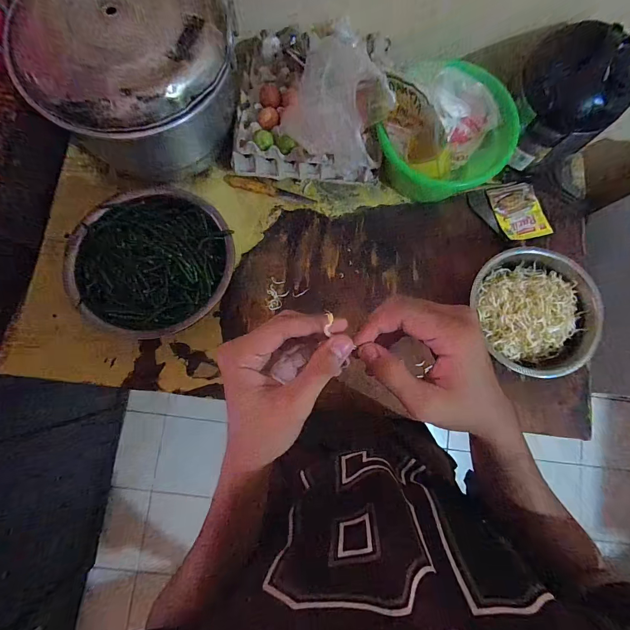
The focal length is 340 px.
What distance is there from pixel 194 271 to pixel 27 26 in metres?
0.466

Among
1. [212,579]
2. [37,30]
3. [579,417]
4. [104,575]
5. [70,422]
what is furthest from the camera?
[104,575]

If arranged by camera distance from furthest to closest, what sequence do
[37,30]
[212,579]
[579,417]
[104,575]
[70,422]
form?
[104,575], [70,422], [579,417], [37,30], [212,579]

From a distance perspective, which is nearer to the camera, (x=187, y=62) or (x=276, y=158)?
(x=187, y=62)

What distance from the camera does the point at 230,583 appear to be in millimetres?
308

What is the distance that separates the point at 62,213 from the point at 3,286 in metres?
0.207

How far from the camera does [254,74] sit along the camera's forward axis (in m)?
0.782

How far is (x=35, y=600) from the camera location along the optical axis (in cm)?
103.4

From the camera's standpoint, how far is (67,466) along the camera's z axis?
1.031 m

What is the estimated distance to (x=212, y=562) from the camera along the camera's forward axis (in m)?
0.312

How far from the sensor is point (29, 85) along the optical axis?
557mm

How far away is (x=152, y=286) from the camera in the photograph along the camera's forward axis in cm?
65.3

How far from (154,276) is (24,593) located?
3.550 ft

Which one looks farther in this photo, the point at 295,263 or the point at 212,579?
the point at 295,263

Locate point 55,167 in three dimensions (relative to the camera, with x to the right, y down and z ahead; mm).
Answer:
(-587, -332, 776)

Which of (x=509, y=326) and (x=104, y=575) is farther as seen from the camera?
(x=104, y=575)

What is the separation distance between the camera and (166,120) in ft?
1.890

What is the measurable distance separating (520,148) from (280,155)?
1.686 ft

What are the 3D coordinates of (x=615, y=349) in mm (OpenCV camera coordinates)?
(938, 108, 1073)

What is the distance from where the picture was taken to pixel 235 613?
0.298 metres

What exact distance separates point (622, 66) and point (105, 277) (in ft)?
3.349

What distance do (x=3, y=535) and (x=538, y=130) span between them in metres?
1.563

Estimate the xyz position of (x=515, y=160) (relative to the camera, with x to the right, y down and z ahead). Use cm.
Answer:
(44.2, -34.1, 75.9)
